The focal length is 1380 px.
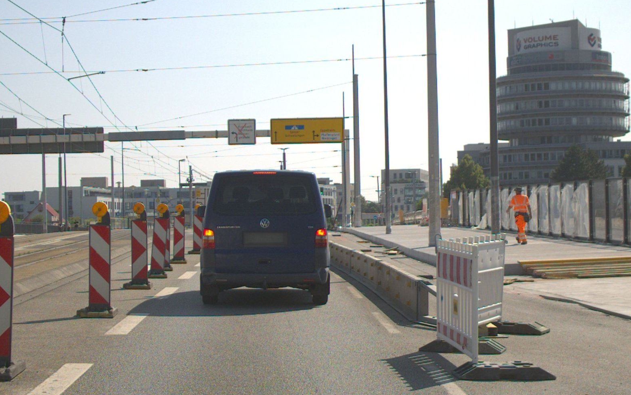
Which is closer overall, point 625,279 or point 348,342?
point 348,342

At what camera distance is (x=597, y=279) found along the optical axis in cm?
2786

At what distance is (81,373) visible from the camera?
12031 mm

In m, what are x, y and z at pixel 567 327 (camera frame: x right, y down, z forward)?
(3.12, 1.59, 17.12)

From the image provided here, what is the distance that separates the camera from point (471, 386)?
11.4 m

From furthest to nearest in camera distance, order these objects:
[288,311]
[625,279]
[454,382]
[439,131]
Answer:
1. [439,131]
2. [625,279]
3. [288,311]
4. [454,382]

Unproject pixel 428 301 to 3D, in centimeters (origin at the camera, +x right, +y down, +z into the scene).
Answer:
(140, 128, 1716)

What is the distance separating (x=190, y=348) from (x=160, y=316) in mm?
4012

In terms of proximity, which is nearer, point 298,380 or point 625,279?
point 298,380

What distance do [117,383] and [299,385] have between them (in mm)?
1529

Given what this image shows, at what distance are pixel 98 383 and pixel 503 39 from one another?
70.8 ft

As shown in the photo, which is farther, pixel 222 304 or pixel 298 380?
pixel 222 304

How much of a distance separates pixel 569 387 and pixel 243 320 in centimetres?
681

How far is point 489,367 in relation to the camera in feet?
38.8

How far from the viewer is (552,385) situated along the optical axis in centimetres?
1156

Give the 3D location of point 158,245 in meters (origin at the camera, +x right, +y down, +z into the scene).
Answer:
(-2.76, 0.83, 24.10)

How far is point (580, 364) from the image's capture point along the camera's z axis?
13147mm

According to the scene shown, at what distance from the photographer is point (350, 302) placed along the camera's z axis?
68.4ft

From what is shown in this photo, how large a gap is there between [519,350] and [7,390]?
5678mm

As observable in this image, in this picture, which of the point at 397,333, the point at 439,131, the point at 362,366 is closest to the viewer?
the point at 362,366

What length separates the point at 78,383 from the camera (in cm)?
1142

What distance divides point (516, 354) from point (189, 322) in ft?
16.4

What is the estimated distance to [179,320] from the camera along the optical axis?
687 inches
